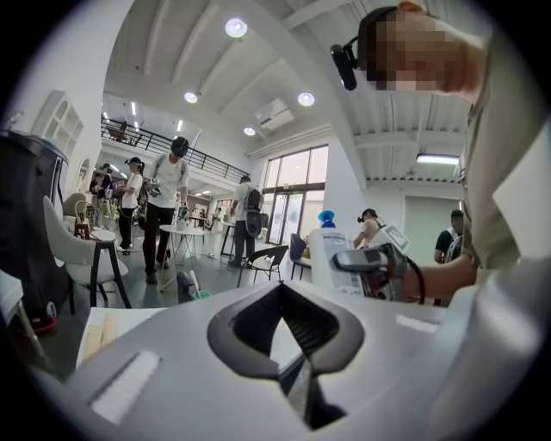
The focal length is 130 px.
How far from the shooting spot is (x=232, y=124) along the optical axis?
523.7 cm

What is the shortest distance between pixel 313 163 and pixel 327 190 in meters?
1.447

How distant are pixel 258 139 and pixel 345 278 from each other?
7.219 meters

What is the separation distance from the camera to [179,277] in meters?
0.346

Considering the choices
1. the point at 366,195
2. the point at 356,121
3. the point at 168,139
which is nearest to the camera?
the point at 356,121

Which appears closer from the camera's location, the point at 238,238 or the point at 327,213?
the point at 327,213

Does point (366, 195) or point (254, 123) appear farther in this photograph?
point (254, 123)

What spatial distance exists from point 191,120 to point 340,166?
6.319 meters

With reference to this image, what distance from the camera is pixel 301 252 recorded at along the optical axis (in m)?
2.030

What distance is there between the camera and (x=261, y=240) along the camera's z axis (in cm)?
545.3

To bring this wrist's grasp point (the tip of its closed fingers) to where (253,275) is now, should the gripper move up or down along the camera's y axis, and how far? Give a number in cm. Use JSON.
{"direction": "down", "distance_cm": 85.8}

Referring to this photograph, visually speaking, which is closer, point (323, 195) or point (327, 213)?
point (327, 213)

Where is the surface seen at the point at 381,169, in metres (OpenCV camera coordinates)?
(2.457, -1.184, 2.481)

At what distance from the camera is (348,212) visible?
3.393 meters

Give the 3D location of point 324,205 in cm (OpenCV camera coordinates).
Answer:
(144.0, -43.0, 390.1)

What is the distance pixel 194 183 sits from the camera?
5406 mm

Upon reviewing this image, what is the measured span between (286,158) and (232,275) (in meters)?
5.289

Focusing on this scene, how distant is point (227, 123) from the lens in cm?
513.2

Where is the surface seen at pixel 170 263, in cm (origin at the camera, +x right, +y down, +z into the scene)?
(-159.4, 66.4, 154.3)

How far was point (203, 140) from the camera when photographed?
4.799 metres

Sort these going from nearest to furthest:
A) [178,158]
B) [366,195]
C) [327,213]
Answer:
1. [327,213]
2. [178,158]
3. [366,195]

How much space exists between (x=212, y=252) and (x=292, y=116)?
17.064 ft

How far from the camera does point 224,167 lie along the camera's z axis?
5.537m

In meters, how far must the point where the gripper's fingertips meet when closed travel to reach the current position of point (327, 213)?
0.204

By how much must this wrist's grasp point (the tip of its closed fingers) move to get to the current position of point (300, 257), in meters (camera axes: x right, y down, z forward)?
(0.345, 0.565, 1.893)

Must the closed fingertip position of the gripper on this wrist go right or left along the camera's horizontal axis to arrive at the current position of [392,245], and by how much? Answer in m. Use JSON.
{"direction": "right", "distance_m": 0.194}

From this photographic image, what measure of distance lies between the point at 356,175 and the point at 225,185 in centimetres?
518.0
